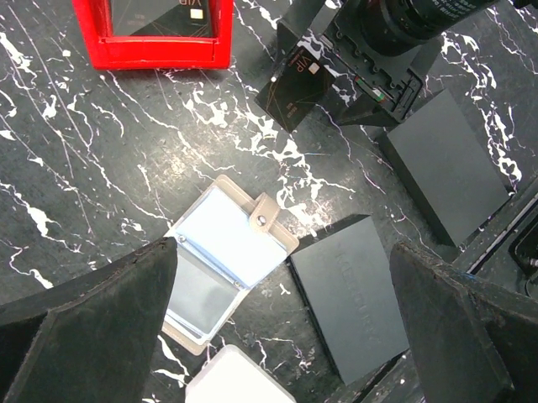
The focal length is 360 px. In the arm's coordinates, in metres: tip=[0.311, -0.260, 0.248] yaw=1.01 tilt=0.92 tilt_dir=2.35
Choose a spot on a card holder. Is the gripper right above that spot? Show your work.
Card holder: at (235, 243)
Spot straight below the gripper: (223, 224)
Error right in the image: about 0.013 m
Error up in the image: about -0.018 m
Image right, in the arm's axes = (cos(yaw), sin(yaw)) = (cos(1.01), sin(1.01)) = (0.532, 0.847)
Image up, in the arm's axes = (-sin(yaw), cos(yaw)) = (-0.847, 0.532)
Move = error right * image right + error up * image up = 0.013 * (0.532, 0.847) + (-0.018) * (-0.847, 0.532) = (0.022, 0.001) m
Goal = tip + move = (0.311, -0.260) + (0.022, 0.001) = (0.333, -0.259) m
Distance to move = sqrt(0.022^2 + 0.001^2) = 0.022 m
Lined up (within 0.02 m)? 0.022 >= 0.02, so no
